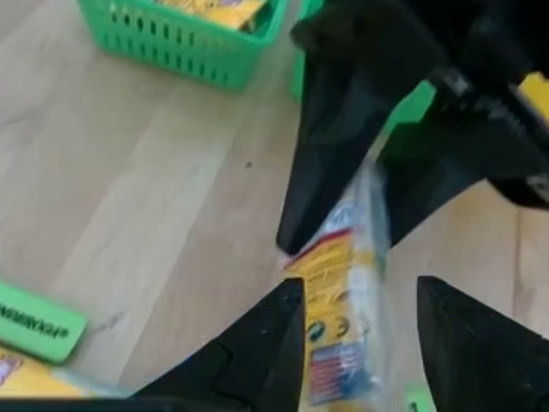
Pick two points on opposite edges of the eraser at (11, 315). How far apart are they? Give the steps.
Physical size: about 2.3 cm
Opposite edges: (1, 343), (22, 289)
Size in pixels = sqrt((22 - 1)^2 + (343 - 289)^2) = 58 px
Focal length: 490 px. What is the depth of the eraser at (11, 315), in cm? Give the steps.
Depth = focal length * physical size / size in pixels = 490 * 2.3 / 58 = 19.4 cm
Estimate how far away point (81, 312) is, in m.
0.224
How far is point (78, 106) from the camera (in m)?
0.273
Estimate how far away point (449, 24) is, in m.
0.151
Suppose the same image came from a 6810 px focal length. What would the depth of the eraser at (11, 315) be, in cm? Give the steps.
Depth = focal length * physical size / size in pixels = 6810 * 2.3 / 58 = 270.1 cm
